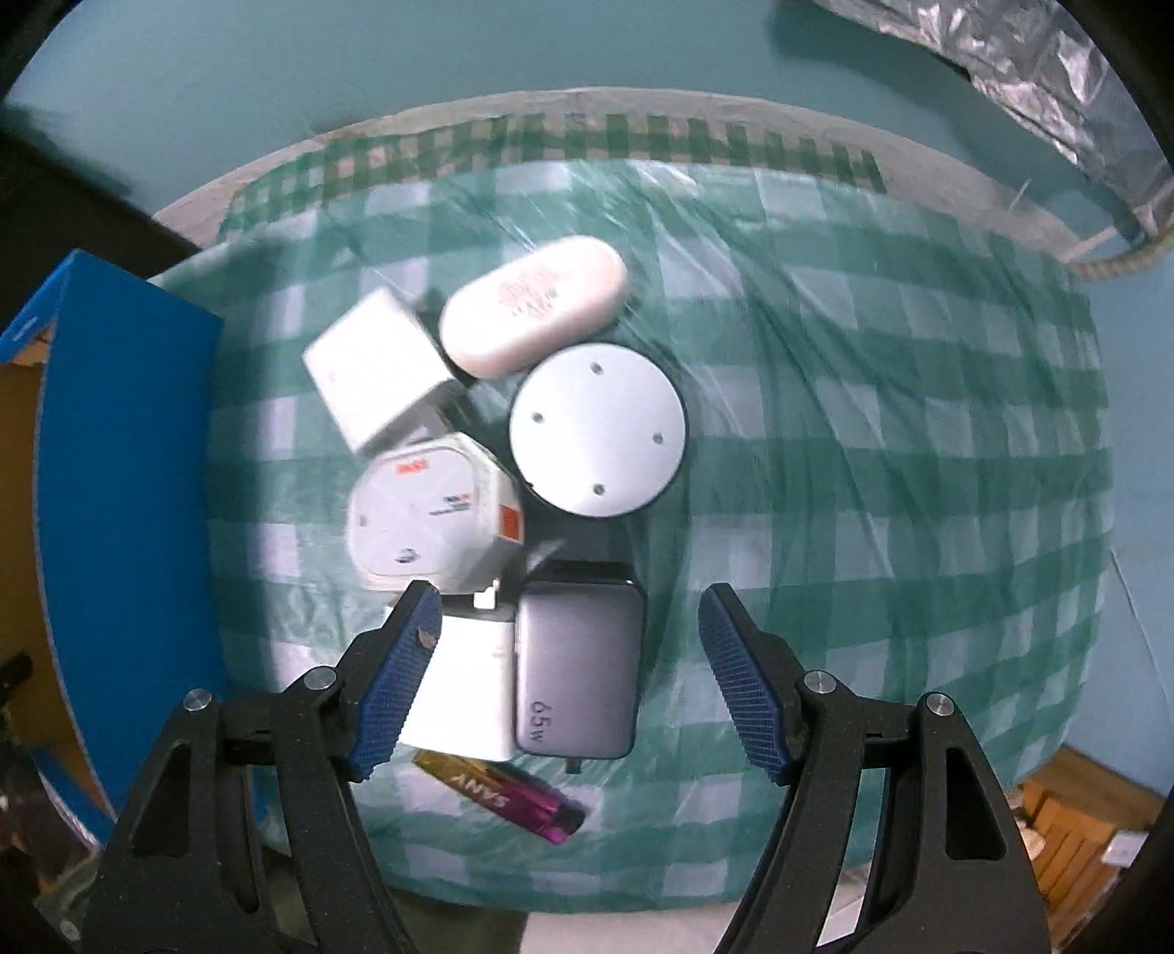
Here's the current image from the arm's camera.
(1) Keeping the round silver disc where it is, which way must the white cube charger be moved to reach it, right or left?
A) right
B) left
Solution: A) right
(2) Which horizontal direction does the green checked cloth @ (881, 441) take toward the white oval case @ (536, 305) in this image, right or left?
A) right
B) left
Solution: B) left
(3) Which side of the green checked cloth @ (881, 441) is the purple-gold lighter on in the image, left or right?
A) left
B) right
Solution: A) left
(4) Horizontally in the photo, is the path from the green checked cloth @ (881, 441) to the white adapter to the right or to the left?
A) right
B) left
Solution: B) left
(5) I'm curious, is the round silver disc narrower than 26 millimetres?
A) Yes
B) No
Solution: B) No
